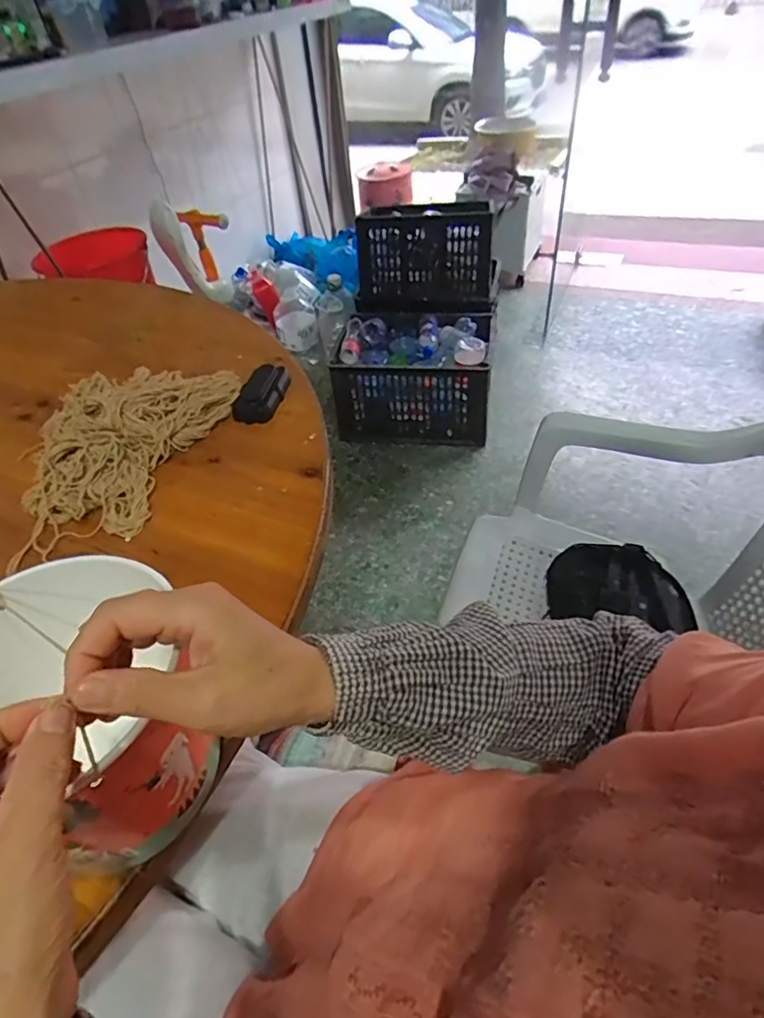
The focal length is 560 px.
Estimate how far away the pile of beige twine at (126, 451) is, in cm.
65.4
